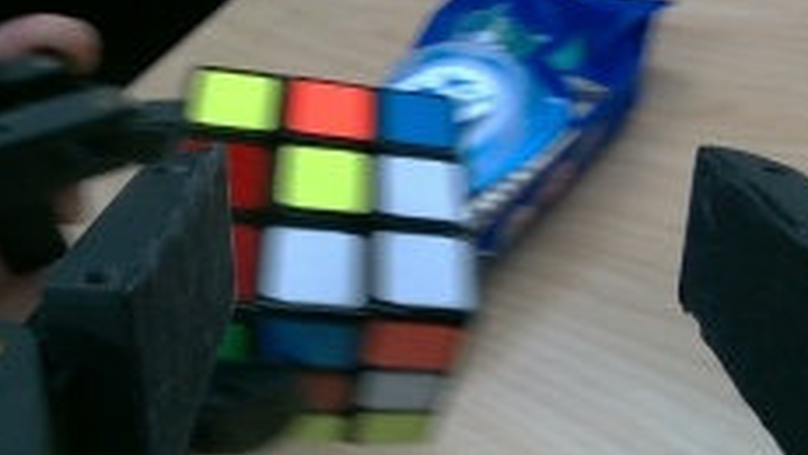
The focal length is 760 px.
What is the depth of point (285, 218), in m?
0.138
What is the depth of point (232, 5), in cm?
56.5
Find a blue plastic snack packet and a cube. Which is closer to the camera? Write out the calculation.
Blue plastic snack packet: at (529, 50), depth ≈ 35.8 cm
Cube: at (351, 197), depth ≈ 14.1 cm
Compare the depths: 14.1 < 35.8
Closer: cube
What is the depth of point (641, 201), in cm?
29.6
